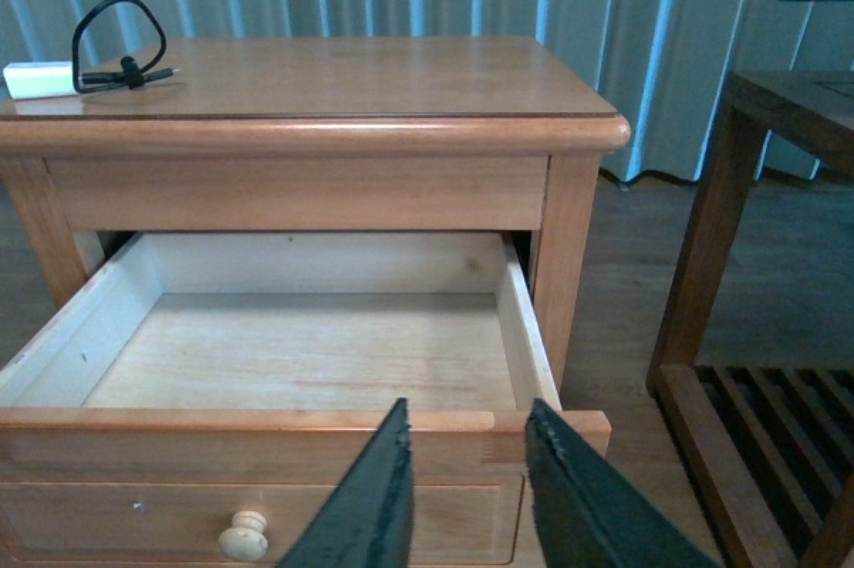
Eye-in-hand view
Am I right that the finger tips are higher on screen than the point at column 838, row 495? Yes.
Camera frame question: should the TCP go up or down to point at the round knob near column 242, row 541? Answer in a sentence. To face the round knob near column 242, row 541 head-on, the arm should shift in its camera frame down.
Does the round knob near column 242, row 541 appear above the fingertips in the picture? No.
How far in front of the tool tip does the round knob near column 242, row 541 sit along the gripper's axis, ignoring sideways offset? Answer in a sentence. In the gripper's forward direction, the gap from the tips to the round knob near column 242, row 541 measures 0.108 m.
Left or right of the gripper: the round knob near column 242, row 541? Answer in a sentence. Relative to the gripper, the round knob near column 242, row 541 is on the left.
